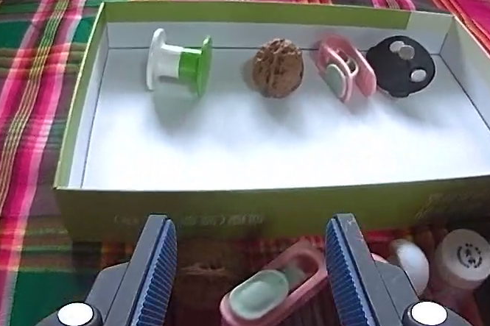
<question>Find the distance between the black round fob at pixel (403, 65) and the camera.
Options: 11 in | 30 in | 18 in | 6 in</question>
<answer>11 in</answer>
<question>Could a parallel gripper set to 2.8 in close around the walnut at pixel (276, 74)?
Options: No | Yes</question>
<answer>Yes</answer>
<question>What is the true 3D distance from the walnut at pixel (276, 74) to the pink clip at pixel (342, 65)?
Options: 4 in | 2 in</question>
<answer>2 in</answer>
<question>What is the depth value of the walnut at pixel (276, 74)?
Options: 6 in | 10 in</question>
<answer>10 in</answer>
